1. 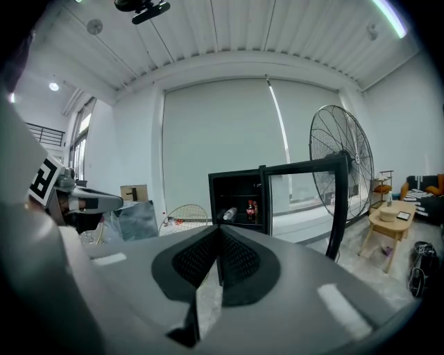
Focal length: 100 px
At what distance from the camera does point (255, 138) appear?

About 1.28 metres from the camera.

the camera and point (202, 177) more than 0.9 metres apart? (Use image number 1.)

Yes.

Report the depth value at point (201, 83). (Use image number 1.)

Roughly 1.38 metres.

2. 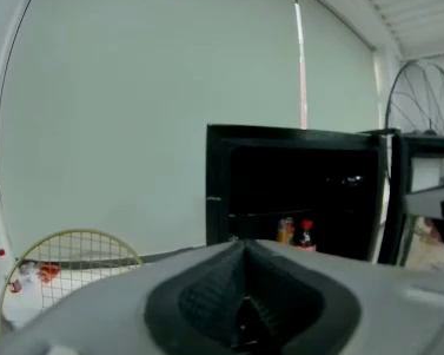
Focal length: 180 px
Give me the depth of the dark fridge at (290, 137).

Around 0.27 metres.

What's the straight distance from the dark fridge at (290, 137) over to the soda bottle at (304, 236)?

Best guess: 0.30 metres.

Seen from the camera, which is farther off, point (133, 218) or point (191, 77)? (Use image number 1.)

Point (191, 77) is the farther one.

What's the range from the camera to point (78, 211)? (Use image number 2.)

Point (78, 211) sits about 0.70 metres away.

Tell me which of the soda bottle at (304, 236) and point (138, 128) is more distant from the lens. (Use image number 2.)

Farther: point (138, 128)

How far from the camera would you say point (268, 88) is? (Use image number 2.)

I'd estimate 0.98 metres.

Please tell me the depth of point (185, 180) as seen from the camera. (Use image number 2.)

Close to 0.88 metres.

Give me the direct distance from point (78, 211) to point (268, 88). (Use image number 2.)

Around 1.20 metres.

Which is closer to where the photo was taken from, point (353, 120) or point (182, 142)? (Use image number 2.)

That's point (182, 142).

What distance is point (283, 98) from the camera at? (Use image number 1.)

1.24 metres, roughly.

